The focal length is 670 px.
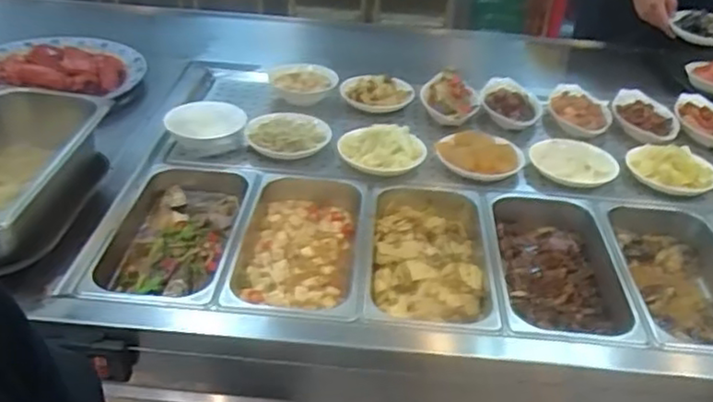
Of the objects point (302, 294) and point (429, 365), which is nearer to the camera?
point (429, 365)

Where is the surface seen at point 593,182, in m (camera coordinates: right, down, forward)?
(0.390, -0.031, 1.110)

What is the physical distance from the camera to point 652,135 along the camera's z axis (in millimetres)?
1241

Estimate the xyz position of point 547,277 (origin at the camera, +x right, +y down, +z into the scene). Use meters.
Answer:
(0.278, 0.111, 0.982)

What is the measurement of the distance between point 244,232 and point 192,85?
0.49 metres

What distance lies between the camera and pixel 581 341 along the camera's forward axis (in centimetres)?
80.2

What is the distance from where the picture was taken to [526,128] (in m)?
1.27

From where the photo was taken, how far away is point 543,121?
130.2cm

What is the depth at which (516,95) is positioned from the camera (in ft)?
4.35

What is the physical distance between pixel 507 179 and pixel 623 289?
0.830 feet

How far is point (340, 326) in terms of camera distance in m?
0.79

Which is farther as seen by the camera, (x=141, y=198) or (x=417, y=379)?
(x=141, y=198)

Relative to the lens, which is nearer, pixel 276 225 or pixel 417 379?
pixel 417 379

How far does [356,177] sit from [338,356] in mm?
386

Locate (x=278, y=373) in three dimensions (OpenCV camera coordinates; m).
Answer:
(-0.092, 0.204, 0.798)

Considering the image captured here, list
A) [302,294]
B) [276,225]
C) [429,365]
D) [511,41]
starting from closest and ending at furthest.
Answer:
1. [429,365]
2. [302,294]
3. [276,225]
4. [511,41]

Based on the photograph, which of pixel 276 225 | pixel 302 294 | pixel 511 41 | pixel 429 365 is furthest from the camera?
pixel 511 41

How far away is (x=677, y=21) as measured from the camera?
1546mm

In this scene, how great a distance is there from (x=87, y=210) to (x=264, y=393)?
15.44 inches

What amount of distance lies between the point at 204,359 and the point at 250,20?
1055mm

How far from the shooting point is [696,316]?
3.122 ft

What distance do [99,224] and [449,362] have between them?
0.53 meters

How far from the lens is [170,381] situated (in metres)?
0.81
